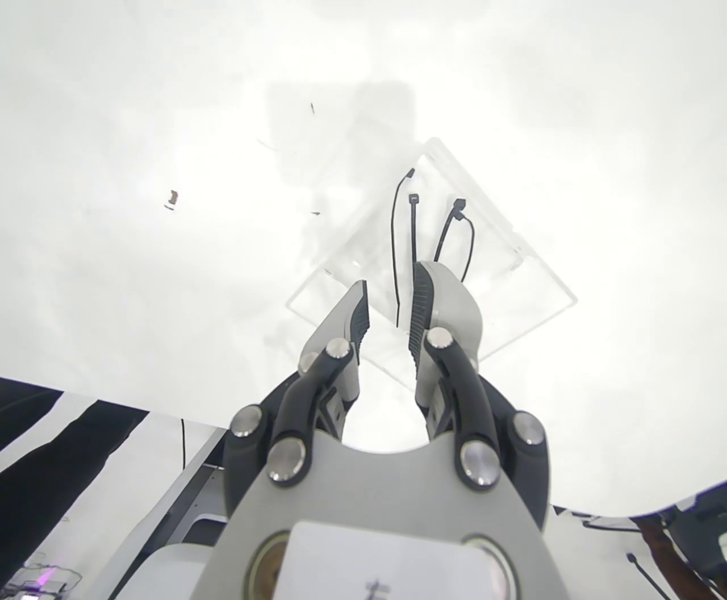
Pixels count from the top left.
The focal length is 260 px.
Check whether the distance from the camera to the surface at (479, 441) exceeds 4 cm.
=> Yes
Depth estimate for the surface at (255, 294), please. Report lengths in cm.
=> 16.5
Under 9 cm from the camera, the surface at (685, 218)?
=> No
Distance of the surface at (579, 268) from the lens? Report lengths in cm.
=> 14.8
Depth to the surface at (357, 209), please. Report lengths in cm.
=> 13.6
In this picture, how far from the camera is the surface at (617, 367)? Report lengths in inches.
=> 7.3
